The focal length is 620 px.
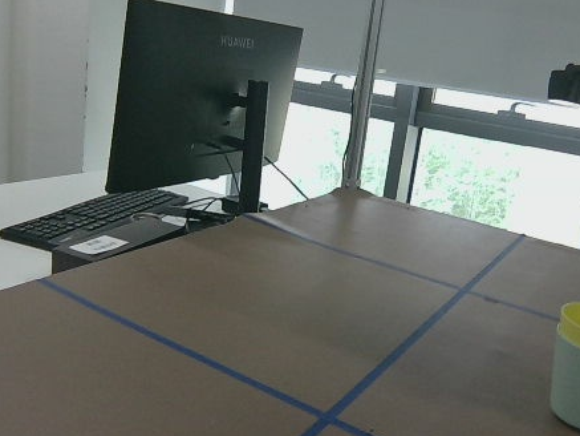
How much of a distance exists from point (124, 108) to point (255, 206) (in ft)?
0.957

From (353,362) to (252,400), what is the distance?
0.110 meters

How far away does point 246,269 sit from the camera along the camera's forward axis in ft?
2.380

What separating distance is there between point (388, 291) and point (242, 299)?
17.2 centimetres

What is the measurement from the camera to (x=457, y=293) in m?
0.724

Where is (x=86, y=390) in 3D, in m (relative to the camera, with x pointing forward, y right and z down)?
(0.487, -0.156, 0.132)

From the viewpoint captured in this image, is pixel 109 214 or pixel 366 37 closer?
pixel 109 214

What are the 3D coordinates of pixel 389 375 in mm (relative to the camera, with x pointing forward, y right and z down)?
(549, 88, 139)

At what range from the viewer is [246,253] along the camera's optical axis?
76.7cm

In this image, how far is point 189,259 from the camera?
2.406ft

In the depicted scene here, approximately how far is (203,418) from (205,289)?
21.2cm

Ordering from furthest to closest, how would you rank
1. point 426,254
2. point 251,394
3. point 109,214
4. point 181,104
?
point 109,214 > point 181,104 > point 426,254 > point 251,394

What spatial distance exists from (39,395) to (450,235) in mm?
607

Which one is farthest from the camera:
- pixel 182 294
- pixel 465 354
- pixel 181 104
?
pixel 181 104

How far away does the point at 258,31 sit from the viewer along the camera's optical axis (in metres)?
1.015

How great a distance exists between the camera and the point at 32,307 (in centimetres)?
59.3

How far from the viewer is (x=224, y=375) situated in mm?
523

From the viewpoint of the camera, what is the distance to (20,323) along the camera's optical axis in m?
0.566

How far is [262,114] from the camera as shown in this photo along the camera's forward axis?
1013 mm

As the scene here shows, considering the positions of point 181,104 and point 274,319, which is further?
point 181,104

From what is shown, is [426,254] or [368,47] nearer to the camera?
[426,254]

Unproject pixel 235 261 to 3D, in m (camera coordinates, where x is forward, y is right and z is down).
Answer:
(0.743, -0.065, 0.051)

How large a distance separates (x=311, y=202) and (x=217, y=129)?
195mm
